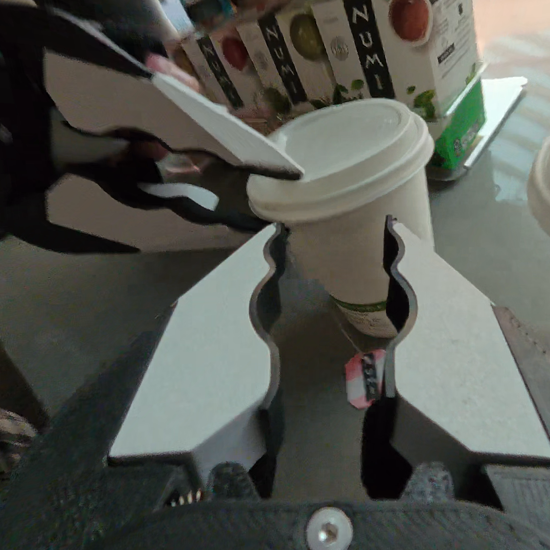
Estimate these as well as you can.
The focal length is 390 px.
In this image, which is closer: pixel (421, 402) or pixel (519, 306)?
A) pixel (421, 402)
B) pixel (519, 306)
A
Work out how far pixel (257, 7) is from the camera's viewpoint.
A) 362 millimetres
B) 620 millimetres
A
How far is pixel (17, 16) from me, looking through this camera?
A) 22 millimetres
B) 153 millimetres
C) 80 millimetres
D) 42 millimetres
B
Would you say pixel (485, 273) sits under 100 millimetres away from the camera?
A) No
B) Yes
A
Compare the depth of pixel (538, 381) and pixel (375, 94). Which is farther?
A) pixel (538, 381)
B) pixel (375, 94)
B
